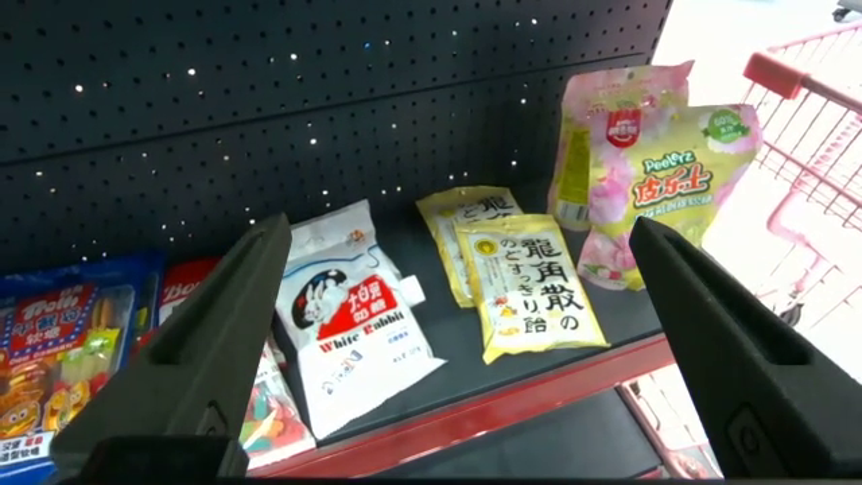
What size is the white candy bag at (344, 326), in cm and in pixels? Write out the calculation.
Actual span: about 21.6 cm
Endpoints: (296, 225), (381, 403)
Span in pixels = sqrt((381 - 296)^2 + (403 - 225)^2) = 197 px
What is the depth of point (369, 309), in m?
0.46
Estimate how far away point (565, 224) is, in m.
0.58
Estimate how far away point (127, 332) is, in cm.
45.1
